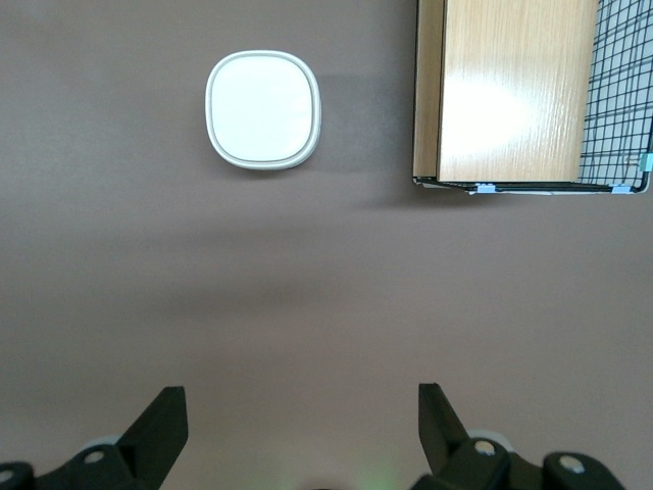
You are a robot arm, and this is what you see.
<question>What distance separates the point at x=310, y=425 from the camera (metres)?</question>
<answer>0.674</answer>
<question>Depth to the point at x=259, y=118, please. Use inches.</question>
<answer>18.0</answer>
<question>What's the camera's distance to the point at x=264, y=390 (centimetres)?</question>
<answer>66.2</answer>
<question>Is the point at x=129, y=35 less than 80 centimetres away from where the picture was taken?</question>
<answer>yes</answer>
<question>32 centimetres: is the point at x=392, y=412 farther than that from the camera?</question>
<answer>yes</answer>
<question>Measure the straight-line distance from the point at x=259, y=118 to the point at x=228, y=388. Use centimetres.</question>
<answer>44.9</answer>
